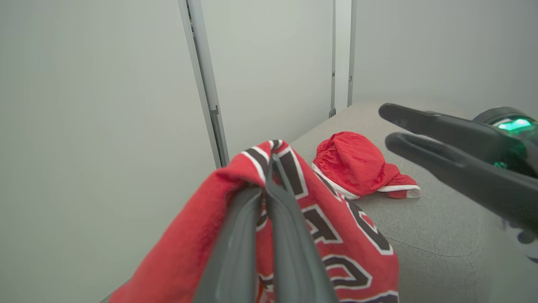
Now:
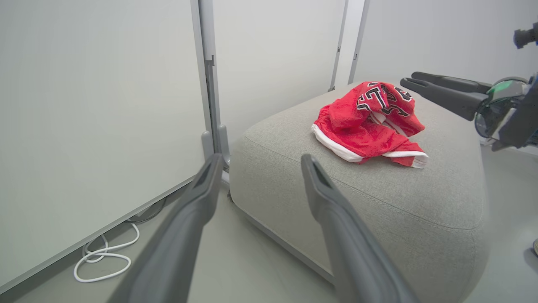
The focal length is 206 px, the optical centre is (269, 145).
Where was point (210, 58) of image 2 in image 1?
[214, 108]
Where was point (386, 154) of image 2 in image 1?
[380, 189]
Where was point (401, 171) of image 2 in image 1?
[398, 202]
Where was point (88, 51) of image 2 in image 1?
[111, 125]
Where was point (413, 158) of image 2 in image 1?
[407, 191]
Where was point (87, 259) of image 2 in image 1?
out of view
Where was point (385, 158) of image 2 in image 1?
[380, 193]
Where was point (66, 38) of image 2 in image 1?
[92, 118]
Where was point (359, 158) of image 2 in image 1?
[356, 197]
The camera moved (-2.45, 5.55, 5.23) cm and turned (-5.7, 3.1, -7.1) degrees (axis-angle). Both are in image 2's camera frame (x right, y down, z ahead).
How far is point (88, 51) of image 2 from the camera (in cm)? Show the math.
Match in image 1: (111, 125)
Lens distortion: too large to triangulate
Estimated depth ~ 44.1 cm
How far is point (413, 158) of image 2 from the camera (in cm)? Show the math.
Match in image 1: (407, 191)
Lens distortion: small
With the camera's turn undone = (407, 191) rotated by (5.7, -3.1, 7.1) degrees = (384, 184)
Shift in x = 384 - 413 = -29 px
Pixels from centre = 384 - 269 = 115 px
Depth = (focal length * move right - pixels from centre * move ahead) / shift = (206 * (-2.45) - 115 * 5.23) / (-29) = (-504.7 - 601.45) / (-29) = -1106.15 / (-29) = 38.1 cm
